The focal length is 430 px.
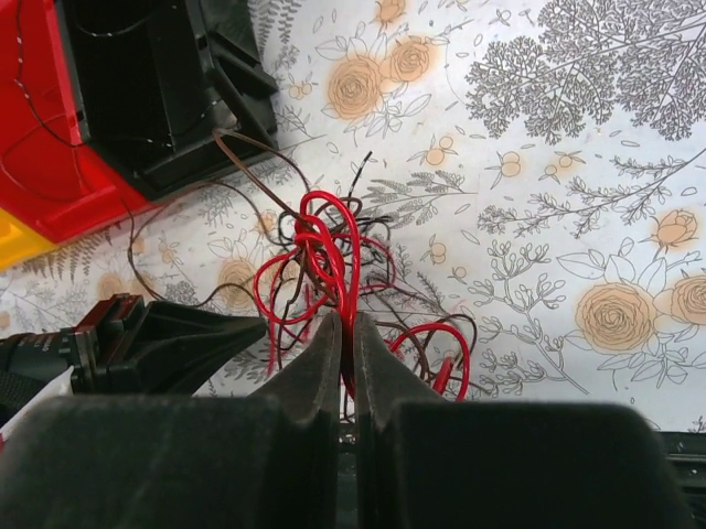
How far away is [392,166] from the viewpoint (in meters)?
0.291

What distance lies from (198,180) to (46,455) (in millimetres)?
311

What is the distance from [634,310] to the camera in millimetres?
238

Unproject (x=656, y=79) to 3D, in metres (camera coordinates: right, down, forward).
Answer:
(0.164, -0.102, 0.231)

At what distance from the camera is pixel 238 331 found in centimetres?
28.9

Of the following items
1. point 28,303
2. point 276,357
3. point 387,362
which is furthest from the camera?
point 28,303

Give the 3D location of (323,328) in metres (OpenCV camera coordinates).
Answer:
(-0.009, 0.017, 0.126)

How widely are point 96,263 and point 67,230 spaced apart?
4.6 centimetres

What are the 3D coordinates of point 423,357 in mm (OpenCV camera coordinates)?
(46, 58, 284)

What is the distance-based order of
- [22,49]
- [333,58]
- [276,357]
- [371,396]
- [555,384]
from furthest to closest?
[22,49] > [276,357] > [333,58] > [555,384] > [371,396]

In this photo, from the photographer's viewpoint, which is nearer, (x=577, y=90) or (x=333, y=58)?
(x=577, y=90)

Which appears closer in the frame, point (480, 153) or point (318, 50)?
point (480, 153)

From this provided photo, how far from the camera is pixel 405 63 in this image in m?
0.285

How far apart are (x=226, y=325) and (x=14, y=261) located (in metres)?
0.272

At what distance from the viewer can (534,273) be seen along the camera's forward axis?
25.8cm

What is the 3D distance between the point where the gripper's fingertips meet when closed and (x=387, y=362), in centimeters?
5.2

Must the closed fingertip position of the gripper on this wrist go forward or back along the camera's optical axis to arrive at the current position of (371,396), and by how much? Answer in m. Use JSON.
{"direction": "back", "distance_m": 0.071}

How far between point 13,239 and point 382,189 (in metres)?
0.338

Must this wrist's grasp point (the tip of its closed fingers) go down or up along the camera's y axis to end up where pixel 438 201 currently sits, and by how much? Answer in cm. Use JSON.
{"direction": "up", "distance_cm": 6.3}

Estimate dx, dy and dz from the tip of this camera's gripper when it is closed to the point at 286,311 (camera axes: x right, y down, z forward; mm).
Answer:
(-49, 12, 175)

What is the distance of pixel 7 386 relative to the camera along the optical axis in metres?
0.215

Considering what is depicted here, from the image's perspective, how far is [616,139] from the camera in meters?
0.239

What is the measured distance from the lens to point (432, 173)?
28.0cm

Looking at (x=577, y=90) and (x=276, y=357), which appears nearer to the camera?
(x=577, y=90)

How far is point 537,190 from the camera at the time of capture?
25.6 centimetres

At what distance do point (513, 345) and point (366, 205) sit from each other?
0.131 meters

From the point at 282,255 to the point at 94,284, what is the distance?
213 mm
